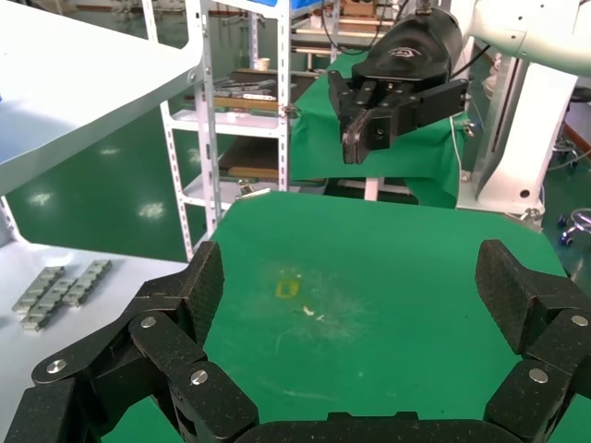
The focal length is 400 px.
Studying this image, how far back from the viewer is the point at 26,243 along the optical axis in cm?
85.8

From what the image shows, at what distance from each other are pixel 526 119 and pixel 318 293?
161.8cm

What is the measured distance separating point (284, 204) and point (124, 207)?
1849 millimetres

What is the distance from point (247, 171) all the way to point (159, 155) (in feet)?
4.729

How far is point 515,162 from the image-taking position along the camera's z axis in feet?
5.989

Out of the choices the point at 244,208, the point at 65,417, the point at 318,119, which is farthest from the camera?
the point at 318,119

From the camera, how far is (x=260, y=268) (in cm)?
62.4

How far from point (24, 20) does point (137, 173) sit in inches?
90.86

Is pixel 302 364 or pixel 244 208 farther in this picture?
pixel 244 208

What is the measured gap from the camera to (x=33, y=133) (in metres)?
0.392

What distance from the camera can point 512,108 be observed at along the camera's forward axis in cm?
174.2

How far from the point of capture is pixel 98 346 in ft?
0.333

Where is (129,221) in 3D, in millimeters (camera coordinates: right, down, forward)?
(-901, -2, 2251)

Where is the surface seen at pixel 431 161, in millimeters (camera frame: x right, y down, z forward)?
(472, -209, 1364)

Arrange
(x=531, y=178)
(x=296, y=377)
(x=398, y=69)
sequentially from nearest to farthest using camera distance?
(x=398, y=69) < (x=296, y=377) < (x=531, y=178)

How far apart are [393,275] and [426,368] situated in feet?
0.562

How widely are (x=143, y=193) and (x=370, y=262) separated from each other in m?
2.146

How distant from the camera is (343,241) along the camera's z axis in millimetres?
688

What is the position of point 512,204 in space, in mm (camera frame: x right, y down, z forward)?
(1074, -85, 1922)

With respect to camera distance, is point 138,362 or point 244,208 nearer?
point 138,362

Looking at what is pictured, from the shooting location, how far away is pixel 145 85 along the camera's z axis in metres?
0.507

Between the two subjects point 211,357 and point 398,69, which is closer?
point 398,69

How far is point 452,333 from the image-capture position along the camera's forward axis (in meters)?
0.521
